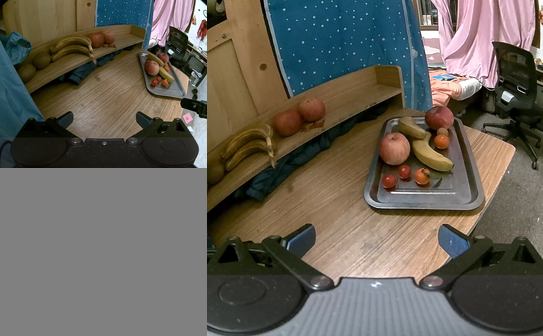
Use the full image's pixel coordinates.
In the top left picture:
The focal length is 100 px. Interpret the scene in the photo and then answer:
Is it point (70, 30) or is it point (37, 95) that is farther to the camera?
point (70, 30)

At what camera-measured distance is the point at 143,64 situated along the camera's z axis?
1.336 ft

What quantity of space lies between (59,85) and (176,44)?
1708mm

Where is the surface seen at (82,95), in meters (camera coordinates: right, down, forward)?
(-0.067, 0.021, 0.289)

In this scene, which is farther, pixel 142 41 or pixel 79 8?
pixel 142 41

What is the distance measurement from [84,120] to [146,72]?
316 mm

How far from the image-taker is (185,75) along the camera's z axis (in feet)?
1.357

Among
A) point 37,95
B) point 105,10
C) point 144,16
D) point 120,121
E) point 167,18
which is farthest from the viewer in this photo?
point 167,18

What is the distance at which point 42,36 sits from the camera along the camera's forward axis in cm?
24.3

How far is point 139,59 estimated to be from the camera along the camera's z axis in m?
0.459

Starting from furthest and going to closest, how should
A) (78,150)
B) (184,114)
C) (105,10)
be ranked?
1. (184,114)
2. (105,10)
3. (78,150)

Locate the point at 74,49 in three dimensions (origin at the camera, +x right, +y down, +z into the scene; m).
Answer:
(-0.106, -0.138, 0.307)

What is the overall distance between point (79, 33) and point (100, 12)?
0.148m

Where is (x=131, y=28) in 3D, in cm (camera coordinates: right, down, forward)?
(17.4, -39.5, 52.2)

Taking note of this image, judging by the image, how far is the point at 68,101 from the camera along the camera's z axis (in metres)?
0.273

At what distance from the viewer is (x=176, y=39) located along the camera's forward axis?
110.6 cm

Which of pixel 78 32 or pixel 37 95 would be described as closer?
pixel 37 95

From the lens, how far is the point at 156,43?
5.737 feet

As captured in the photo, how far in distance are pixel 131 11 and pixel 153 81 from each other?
0.453 m

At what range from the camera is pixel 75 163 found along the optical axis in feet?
0.125

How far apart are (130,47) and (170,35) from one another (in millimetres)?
1373

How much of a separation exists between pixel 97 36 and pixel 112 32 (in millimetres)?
165

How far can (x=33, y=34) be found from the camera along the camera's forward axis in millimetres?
211
